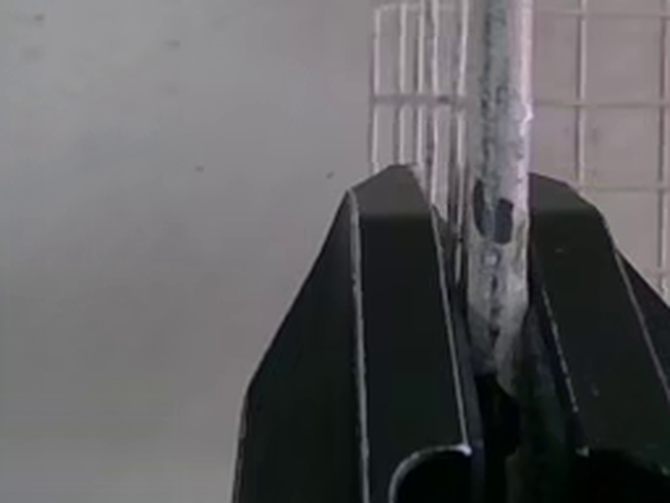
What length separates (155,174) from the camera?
0.17 meters

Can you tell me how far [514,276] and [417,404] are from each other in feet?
0.04

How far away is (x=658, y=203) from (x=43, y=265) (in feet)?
0.35

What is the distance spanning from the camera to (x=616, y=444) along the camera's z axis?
6.4 centimetres

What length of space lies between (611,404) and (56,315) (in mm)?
124

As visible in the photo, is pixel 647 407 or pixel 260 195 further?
pixel 260 195

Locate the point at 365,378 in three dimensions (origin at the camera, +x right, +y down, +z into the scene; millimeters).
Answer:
(2, 8, 66)

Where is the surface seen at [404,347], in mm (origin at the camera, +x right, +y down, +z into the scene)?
(4, 6, 67)

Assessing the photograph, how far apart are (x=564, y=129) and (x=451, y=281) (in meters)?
0.11

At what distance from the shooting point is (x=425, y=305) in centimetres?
7.0

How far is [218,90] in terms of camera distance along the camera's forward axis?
6.69 inches

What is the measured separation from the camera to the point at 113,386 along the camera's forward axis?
0.17 m

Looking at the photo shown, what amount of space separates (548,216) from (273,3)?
0.332ft

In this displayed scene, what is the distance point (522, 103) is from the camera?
0.221ft

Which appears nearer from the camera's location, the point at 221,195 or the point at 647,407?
the point at 647,407

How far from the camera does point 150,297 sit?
6.81 inches

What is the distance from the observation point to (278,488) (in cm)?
6.4

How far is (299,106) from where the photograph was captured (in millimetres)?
172

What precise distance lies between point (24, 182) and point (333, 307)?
0.360ft

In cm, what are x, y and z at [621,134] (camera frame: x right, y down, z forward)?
(5.0, -2.1, 17.9)

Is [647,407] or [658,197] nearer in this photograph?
[647,407]
